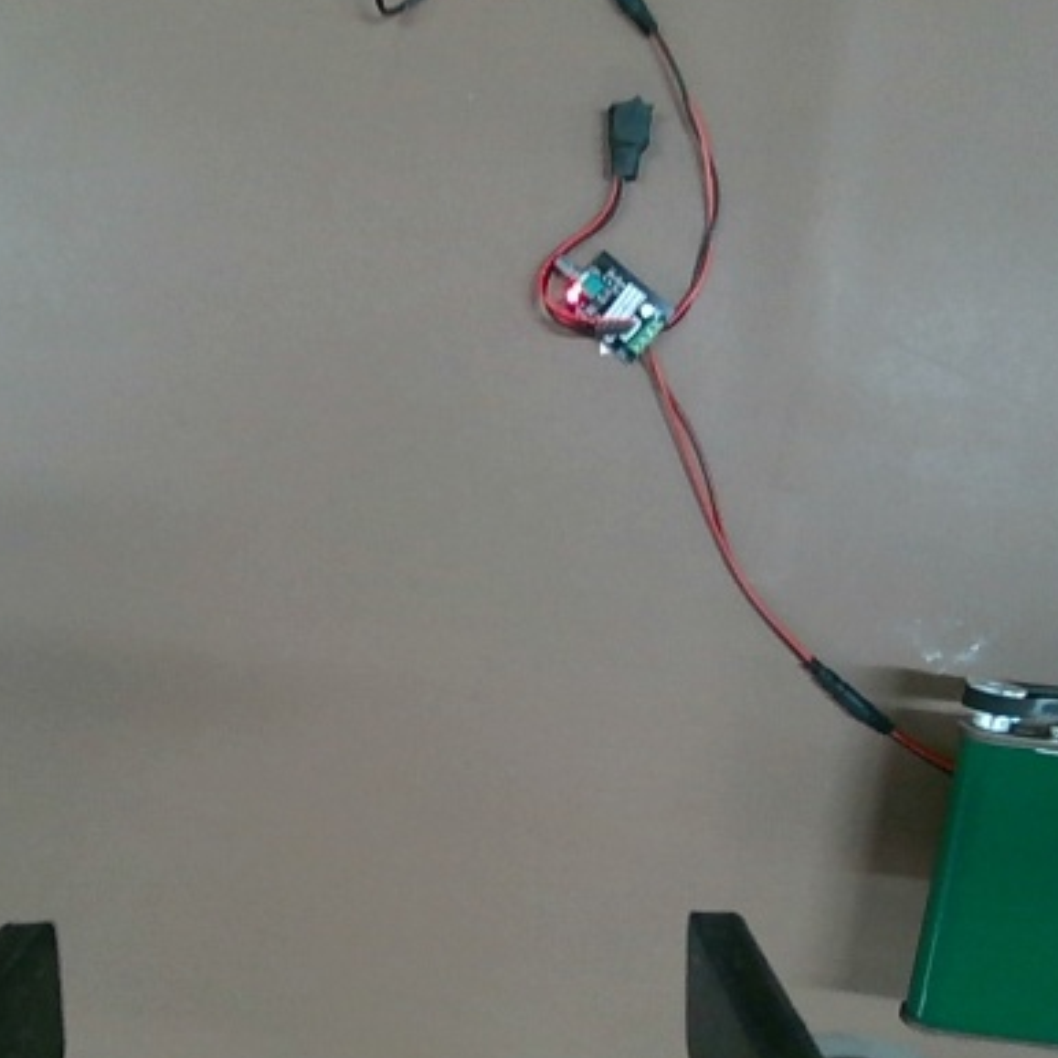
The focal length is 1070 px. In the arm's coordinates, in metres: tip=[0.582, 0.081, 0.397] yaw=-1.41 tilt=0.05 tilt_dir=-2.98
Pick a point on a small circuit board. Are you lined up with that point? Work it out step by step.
Small circuit board: pixel (615, 313)
Going straight down, the gripper lands at: (428, 555)
Offset right in the image ≈ 0.098 m
Offset up in the image ≈ 0.124 m
Image right, in the arm's axes = (cos(yaw), sin(yaw)) = (cos(-1.41), sin(-1.41)) = (0.160, -0.987)
Image up, in the arm's axes = (-sin(yaw), cos(yaw)) = (0.987, 0.160)
Move = offset right × image right + offset up × image up = 0.098 × (0.160, -0.987) + 0.124 × (0.987, 0.160) = (0.138, -0.077) m
Target = tip + move = (0.582, 0.081) + (0.138, -0.077) = (0.720, 0.004) m
Distance to move = √(0.138² + (-0.077)²) = 0.158 m
Lined up (within 0.02 m)? 0.158 ≥ 0.02, so no
